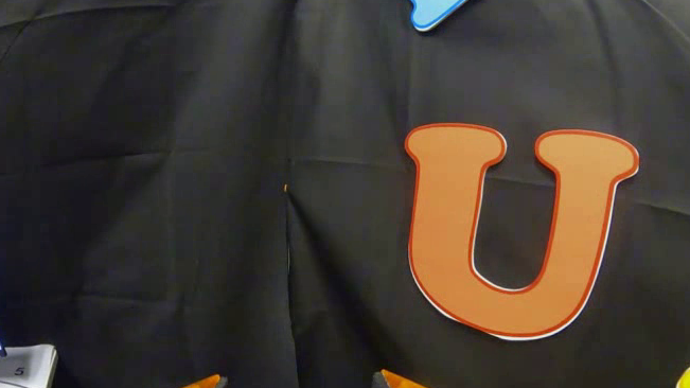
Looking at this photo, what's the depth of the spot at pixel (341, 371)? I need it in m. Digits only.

0.60

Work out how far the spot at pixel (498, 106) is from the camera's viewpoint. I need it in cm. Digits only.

38

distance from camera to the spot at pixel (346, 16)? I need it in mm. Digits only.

559

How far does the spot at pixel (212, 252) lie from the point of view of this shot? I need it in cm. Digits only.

62

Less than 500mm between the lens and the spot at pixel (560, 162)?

Yes

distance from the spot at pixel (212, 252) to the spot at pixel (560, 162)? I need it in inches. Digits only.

24

